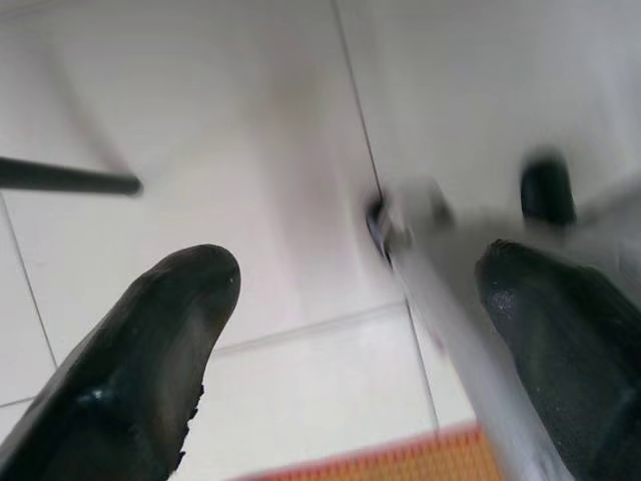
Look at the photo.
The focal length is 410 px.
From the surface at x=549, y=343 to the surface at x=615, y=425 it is 0.6 inches.
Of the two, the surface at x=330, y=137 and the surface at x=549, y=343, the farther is the surface at x=330, y=137.
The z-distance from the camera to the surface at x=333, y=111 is 22.8 inches.
